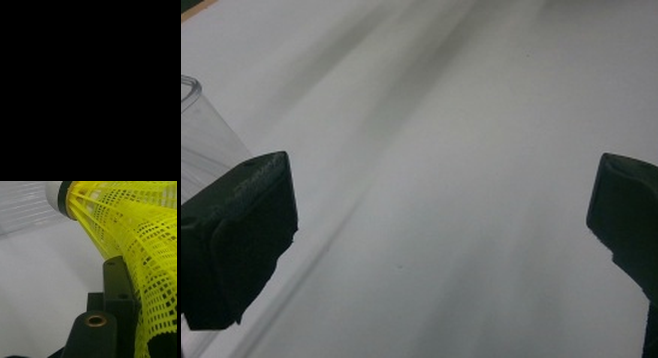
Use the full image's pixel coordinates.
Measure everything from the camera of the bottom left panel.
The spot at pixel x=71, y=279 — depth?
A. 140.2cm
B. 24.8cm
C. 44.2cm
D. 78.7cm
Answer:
B
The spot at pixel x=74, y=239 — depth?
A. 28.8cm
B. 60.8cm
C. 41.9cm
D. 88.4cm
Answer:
A
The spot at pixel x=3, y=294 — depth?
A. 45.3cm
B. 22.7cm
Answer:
B
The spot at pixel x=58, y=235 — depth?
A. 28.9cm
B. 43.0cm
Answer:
A
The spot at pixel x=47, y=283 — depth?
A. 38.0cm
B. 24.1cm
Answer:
B
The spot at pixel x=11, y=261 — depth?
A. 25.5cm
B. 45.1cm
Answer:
A
